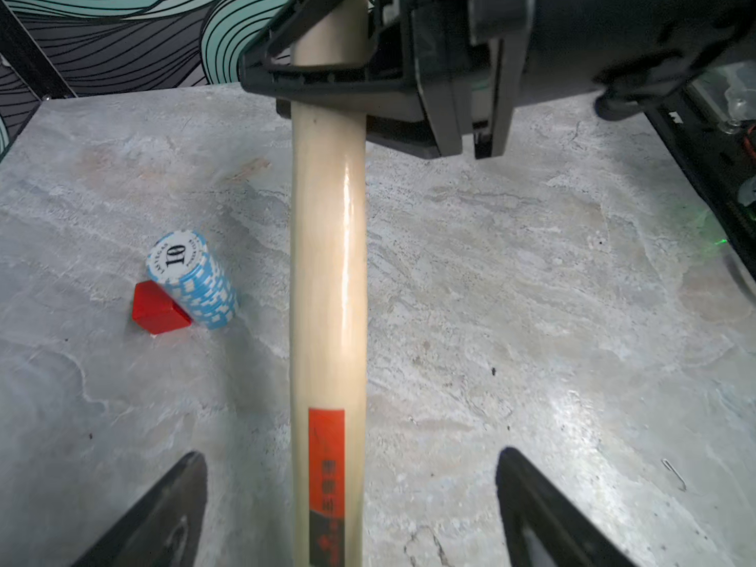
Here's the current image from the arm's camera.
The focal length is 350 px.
Right now, the small red block at pixel (156, 308) is 222 mm from the gripper tips.
